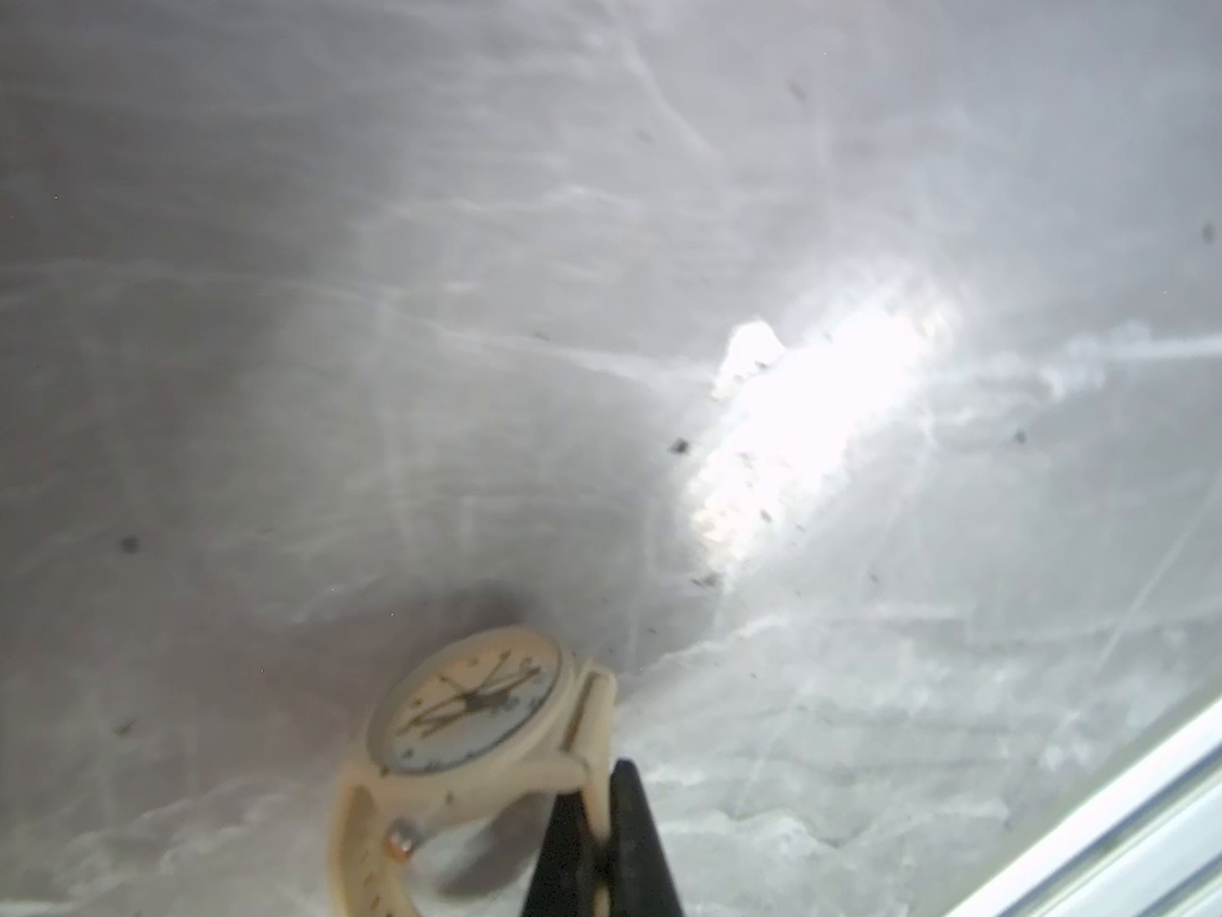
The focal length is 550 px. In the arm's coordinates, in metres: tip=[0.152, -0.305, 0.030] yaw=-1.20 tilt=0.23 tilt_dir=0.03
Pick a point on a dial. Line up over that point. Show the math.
Dial: pixel (467, 708)
Going straight down, the gripper lands at: (598, 724)
Gap right in the image ~ -0.023 m
Gap up in the image ~ 0.014 m
Image right, in the arm's axes = (cos(yaw), sin(yaw)) = (cos(-1.20), sin(-1.20)) = (0.362, -0.932)
Image up, in the arm's axes = (-sin(yaw), cos(yaw)) = (0.932, 0.362)
Move = gap right * image right + gap up * image up = -0.023 * (0.362, -0.932) + 0.014 * (0.932, 0.362) = (0.005, 0.027) m
Goal = tip + move = (0.152, -0.305) + (0.005, 0.027) = (0.157, -0.278) m
Distance to move = sqrt(0.005**2 + 0.027**2) = 0.027 m
Lined up before moving (within 0.02 m)? 0.027 >= 0.02, so no
